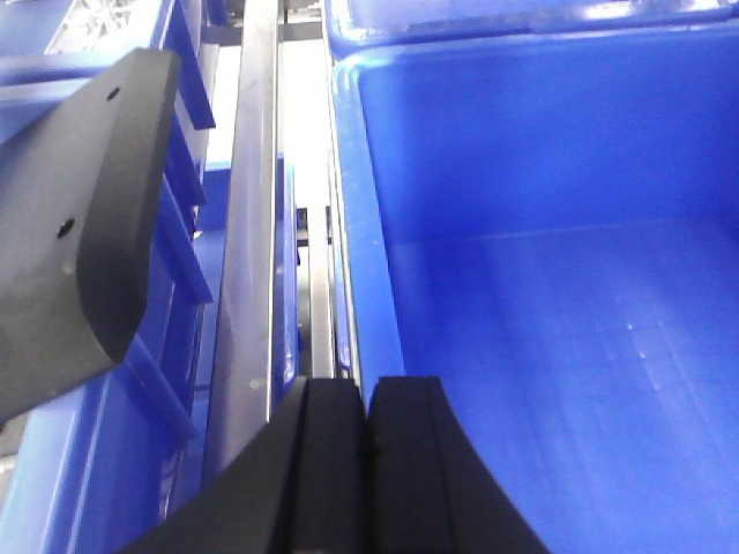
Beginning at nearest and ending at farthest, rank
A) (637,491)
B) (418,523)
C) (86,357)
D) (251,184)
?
(418,523) → (86,357) → (637,491) → (251,184)

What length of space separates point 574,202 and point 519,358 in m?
0.135

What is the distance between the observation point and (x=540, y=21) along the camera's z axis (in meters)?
0.355

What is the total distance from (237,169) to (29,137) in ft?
0.617

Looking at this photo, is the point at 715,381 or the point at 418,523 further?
the point at 715,381

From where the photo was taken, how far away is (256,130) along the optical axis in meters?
0.529

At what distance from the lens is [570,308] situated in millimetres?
417

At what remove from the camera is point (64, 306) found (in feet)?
0.654

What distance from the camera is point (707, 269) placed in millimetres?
434

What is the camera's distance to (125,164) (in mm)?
249

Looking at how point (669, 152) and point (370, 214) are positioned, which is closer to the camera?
point (370, 214)

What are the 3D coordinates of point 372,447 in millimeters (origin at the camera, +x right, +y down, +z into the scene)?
(3, 32, 95)

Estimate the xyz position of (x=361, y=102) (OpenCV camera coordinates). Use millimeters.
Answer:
(3, -88, 335)

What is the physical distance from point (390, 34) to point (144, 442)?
266mm

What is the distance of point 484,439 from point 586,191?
0.204m

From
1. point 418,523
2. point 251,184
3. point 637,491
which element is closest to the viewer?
point 418,523

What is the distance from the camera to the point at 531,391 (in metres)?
0.374

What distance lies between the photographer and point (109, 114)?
283mm

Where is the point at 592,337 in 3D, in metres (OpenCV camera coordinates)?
(0.164, 0.059, 0.402)

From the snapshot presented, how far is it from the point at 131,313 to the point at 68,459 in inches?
2.08

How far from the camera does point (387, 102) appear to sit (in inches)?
13.87

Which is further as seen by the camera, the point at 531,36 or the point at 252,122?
the point at 252,122

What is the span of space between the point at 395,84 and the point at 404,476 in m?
0.295
